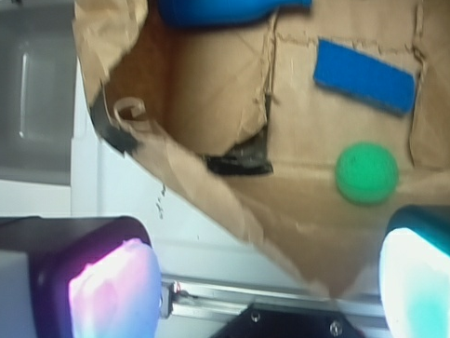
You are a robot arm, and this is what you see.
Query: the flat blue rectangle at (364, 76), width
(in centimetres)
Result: 3.0
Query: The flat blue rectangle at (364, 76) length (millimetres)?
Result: 69
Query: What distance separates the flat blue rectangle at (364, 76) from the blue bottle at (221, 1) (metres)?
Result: 0.113
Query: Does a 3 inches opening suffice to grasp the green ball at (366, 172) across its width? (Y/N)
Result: Y
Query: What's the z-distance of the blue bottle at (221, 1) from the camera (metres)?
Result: 0.215
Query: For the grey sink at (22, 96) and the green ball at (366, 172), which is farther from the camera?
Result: grey sink
